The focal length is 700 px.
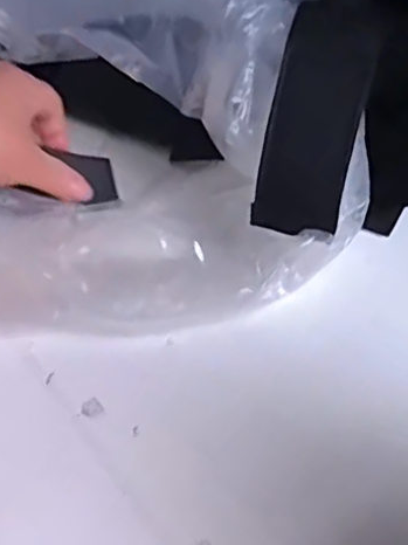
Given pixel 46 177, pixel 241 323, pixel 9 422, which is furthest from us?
pixel 46 177

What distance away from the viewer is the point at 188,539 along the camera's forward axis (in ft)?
1.044

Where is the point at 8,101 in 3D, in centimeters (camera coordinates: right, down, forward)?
(-11.5, -10.0, 43.6)

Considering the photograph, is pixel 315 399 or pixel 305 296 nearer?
pixel 315 399

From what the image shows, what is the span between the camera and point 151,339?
1.305 ft

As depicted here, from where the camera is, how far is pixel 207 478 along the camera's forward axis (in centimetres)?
34.1

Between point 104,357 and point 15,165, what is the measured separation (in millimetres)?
128

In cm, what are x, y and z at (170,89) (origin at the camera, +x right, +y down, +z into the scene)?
(-2.1, -11.4, 45.7)

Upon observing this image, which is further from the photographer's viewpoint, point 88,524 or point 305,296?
point 305,296

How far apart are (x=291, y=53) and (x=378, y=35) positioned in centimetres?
4.9

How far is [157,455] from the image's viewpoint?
0.351 meters

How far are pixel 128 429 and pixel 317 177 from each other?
6.87 inches

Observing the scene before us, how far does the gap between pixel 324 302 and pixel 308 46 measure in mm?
145

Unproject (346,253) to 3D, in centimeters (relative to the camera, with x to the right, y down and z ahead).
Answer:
(9.3, -1.2, 45.1)

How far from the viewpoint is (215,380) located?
38.2 centimetres

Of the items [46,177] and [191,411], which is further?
[46,177]

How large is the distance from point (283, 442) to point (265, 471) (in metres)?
0.019

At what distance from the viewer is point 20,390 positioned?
1.245 feet

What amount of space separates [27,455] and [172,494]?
0.076 m

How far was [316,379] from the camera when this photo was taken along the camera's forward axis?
1.257 feet

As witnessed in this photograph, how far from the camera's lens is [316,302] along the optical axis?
1.377 feet

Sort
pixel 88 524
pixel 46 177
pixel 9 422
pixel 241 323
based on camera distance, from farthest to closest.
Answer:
pixel 46 177
pixel 241 323
pixel 9 422
pixel 88 524

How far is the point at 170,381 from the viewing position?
38.1cm
